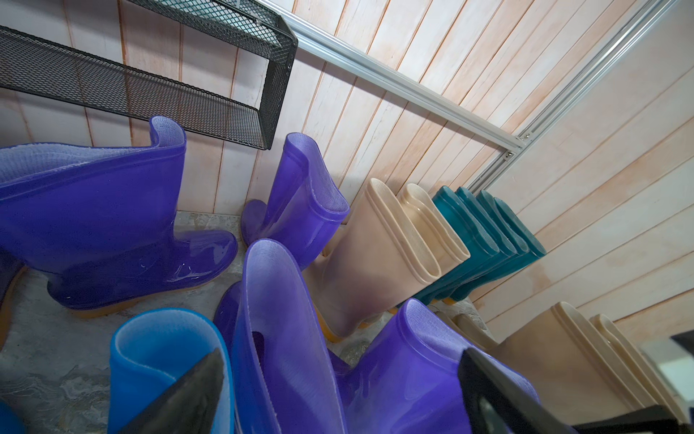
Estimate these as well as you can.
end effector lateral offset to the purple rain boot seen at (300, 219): left: 5 cm
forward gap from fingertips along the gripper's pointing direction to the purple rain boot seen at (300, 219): 22 cm
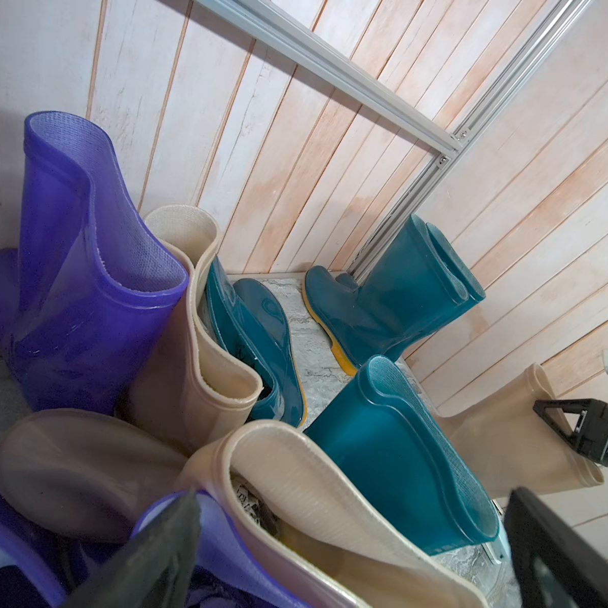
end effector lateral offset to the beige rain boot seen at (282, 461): left: 3 cm
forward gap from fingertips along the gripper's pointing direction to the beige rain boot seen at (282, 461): 5 cm
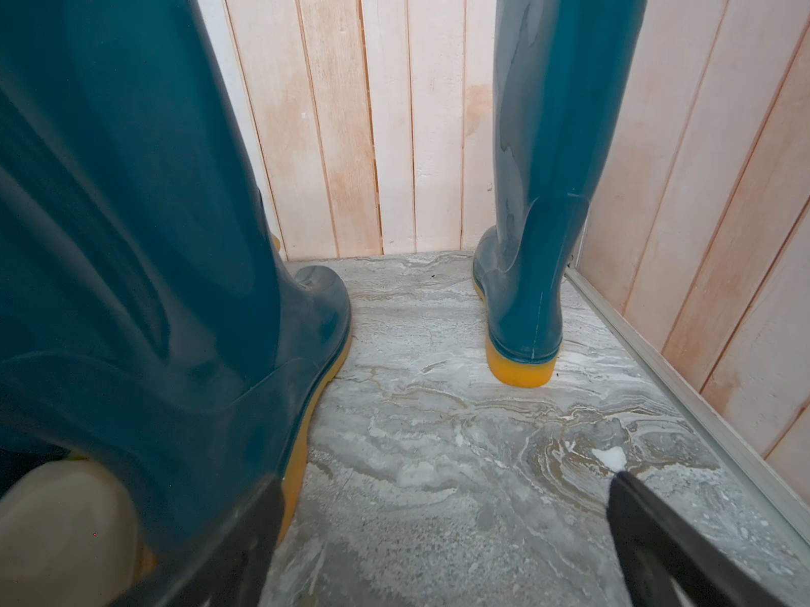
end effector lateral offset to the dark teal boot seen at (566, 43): right: 5 cm
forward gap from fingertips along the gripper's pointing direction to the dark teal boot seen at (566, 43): 12 cm
